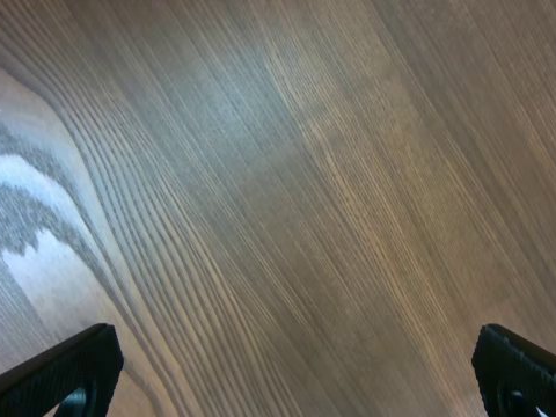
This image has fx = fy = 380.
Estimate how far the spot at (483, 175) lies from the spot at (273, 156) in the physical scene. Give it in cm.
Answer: About 19.1 cm apart.
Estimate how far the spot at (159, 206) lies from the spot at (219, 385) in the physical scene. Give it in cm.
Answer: About 16.4 cm apart.
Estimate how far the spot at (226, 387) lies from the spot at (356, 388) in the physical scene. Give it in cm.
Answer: About 11.6 cm apart.
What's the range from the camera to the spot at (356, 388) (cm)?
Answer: 33.5 cm from the camera.
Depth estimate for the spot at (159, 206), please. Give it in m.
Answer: Around 0.322 m.
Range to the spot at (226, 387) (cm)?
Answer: The depth is 33.2 cm.
